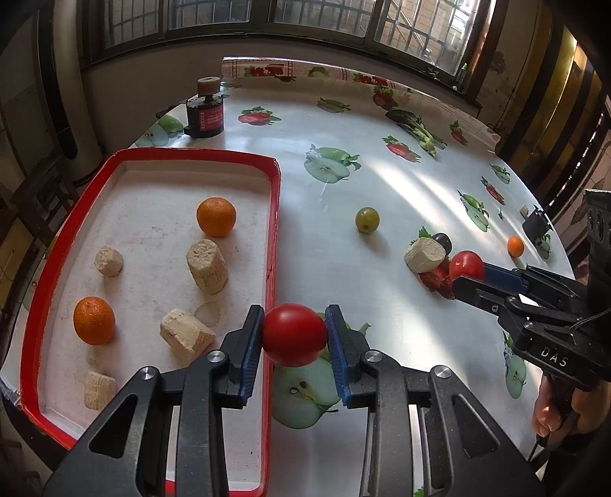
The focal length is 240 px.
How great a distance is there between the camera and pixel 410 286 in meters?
0.209

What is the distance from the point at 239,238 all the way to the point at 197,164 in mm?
113

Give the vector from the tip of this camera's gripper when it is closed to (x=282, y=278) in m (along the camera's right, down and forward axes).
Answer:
(-0.010, -0.011, 0.066)

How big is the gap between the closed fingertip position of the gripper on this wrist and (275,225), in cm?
8.3

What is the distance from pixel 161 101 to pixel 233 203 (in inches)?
62.36

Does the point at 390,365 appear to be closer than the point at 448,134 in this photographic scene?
Yes

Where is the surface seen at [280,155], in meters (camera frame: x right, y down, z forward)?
(-0.018, -0.130, 0.302)

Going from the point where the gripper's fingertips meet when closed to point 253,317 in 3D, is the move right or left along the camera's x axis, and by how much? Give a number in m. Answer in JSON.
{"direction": "left", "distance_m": 0.019}

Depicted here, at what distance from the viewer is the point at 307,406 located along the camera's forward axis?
5.49 inches

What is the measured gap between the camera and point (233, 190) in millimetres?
243

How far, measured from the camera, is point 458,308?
201mm

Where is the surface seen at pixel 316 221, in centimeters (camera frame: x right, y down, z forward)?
(2.3, -3.0, 24.0)

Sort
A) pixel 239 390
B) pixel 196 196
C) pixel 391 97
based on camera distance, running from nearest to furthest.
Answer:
pixel 239 390
pixel 196 196
pixel 391 97

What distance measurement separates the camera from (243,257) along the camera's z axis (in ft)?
0.654

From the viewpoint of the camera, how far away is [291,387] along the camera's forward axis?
14.7 centimetres

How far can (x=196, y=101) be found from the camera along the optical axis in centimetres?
28.3

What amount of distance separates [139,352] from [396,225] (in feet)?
0.925

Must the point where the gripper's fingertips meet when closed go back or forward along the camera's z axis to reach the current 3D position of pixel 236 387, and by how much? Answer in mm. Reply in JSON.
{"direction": "back", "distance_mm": 61}

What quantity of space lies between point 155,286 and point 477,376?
12.31 inches

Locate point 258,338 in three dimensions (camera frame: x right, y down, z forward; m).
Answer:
(-0.016, 0.039, 0.101)

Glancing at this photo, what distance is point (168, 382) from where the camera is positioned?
6.7 centimetres

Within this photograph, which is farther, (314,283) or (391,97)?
(391,97)

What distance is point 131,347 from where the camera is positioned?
0.135 m

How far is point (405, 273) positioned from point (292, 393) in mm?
155

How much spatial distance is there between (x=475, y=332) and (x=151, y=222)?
354mm

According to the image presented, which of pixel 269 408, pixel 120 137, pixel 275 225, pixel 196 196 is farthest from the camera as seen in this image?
pixel 120 137
